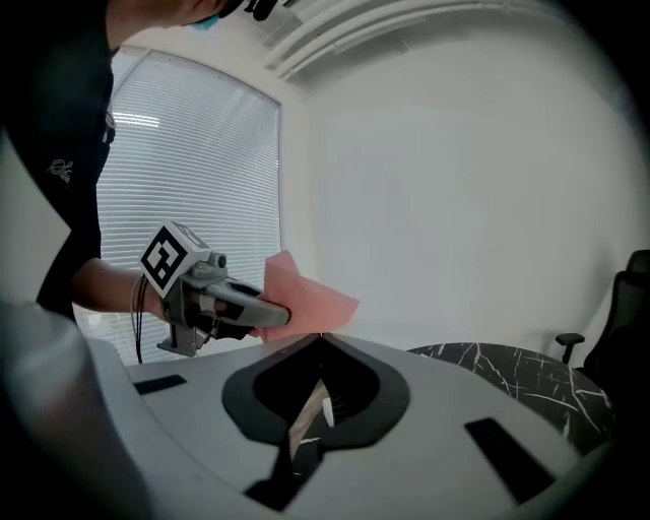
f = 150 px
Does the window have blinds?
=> Yes, it does.
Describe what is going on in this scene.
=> A person in a dark top is using a handheld gripper device with a black-and-white marker cube on it, and a thin pink sheet is at its tip. The view is a wide fisheye shot of a room with pale walls and window blinds. A dark table with white veins and a black office chair are on the right.
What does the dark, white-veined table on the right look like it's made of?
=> Marble or a marble-like material
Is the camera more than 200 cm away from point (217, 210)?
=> No
